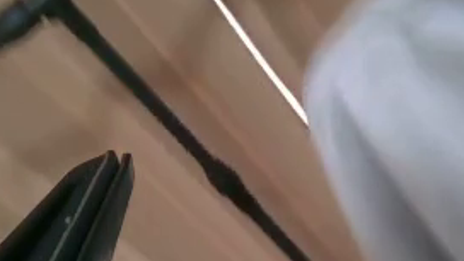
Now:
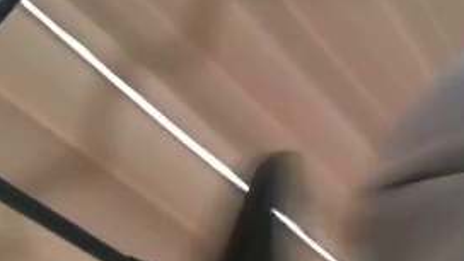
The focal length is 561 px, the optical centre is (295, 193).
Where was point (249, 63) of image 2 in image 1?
[339, 9]
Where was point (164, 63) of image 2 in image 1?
out of view
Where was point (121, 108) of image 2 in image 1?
[216, 29]
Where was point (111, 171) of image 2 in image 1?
[194, 87]
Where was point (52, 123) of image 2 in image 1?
[151, 32]
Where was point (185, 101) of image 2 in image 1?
[274, 33]
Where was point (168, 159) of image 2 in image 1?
[246, 86]
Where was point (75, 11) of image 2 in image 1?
out of view
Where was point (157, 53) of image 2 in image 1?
out of view
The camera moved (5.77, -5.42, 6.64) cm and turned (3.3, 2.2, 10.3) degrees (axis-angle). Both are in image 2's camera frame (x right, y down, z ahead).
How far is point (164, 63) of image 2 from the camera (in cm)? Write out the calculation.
Match in image 1: out of view, so can't triangulate
Estimated depth ≈ 82.7 cm
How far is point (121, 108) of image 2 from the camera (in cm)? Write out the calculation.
Match in image 1: (216, 29)
Lens distortion: small
With the camera's turn undone = (216, 29) rotated by (-3.3, -2.2, -10.3) degrees = (170, 81)
Shift in x = 170 − 121 = 49 px
Pixels from centre = 170 − 295 = -125 px
Depth = (focal length × move right − pixels from centre × move ahead) ÷ shift = (561 × 5.77 − (-125) × 6.64) ÷ 49 = (3236.97 − (-830)) ÷ 49 = 4066.97 ÷ 49 = 83.0 cm
